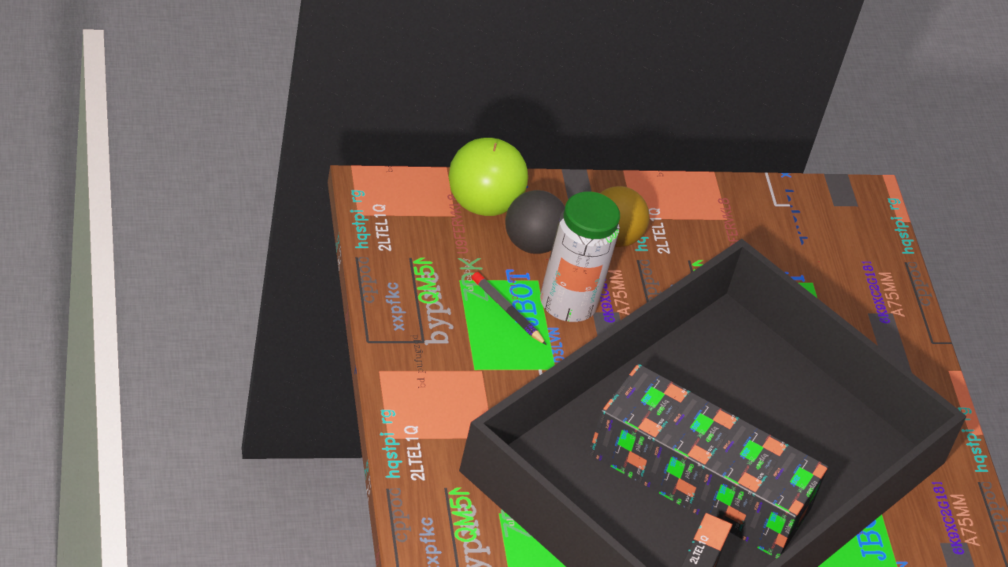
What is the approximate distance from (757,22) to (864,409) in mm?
588

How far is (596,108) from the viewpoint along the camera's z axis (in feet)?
9.711

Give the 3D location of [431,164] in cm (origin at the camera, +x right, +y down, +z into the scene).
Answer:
(-8.9, -14.5, 299.2)

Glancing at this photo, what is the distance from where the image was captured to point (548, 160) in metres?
3.015

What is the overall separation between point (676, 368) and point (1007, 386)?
1.334 metres

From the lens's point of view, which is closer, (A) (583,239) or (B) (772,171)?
(A) (583,239)

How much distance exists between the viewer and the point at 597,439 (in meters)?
2.384

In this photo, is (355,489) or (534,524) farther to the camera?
(355,489)

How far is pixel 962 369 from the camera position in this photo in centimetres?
370.7

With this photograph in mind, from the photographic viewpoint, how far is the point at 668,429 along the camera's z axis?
235.2cm

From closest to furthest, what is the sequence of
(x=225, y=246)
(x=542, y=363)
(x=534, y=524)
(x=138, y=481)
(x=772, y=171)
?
1. (x=534, y=524)
2. (x=542, y=363)
3. (x=772, y=171)
4. (x=138, y=481)
5. (x=225, y=246)

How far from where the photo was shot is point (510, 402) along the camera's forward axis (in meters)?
2.339

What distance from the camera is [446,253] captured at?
100.86 inches

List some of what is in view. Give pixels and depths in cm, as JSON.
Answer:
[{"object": "jar", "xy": [580, 257], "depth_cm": 244.7}, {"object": "pencil", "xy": [507, 307], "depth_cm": 251.2}]

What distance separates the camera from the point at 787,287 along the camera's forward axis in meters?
2.512

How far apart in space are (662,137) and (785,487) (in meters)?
0.784

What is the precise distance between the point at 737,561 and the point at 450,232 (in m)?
0.488

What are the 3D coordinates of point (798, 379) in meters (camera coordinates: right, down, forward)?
(0.302, 0.099, 2.517)
